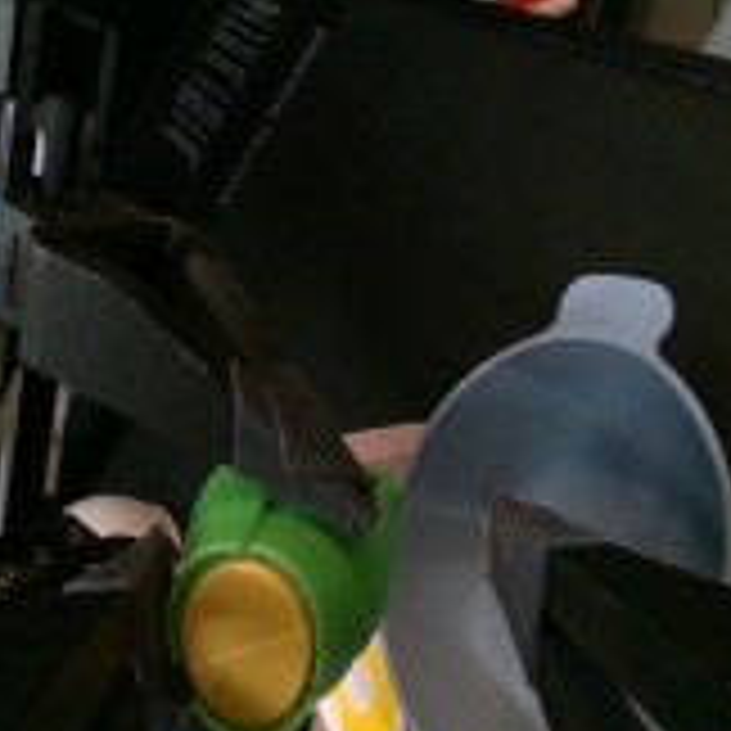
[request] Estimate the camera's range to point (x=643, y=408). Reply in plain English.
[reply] Seen from the camera, point (x=643, y=408) lies at a depth of 245 millimetres.
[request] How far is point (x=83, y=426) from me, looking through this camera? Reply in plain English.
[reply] The range from the camera to point (x=83, y=426) is 528 millimetres.
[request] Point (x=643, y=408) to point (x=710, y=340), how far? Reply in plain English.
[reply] Measured in 3D, the distance from point (x=643, y=408) to point (x=710, y=340) is 54 millimetres.
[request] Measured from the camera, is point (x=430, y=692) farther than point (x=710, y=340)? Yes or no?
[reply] no
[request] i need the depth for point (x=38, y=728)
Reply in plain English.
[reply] The depth at point (x=38, y=728) is 79 millimetres.
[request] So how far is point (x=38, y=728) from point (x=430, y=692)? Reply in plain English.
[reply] Point (x=38, y=728) and point (x=430, y=692) are 183 millimetres apart.
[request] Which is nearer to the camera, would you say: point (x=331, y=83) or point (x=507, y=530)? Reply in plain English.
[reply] In the depth comparison of point (x=331, y=83) and point (x=507, y=530), the closer one is point (x=507, y=530).
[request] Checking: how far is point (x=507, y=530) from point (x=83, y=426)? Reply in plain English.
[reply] Between point (x=507, y=530) and point (x=83, y=426), the distance is 464 millimetres.
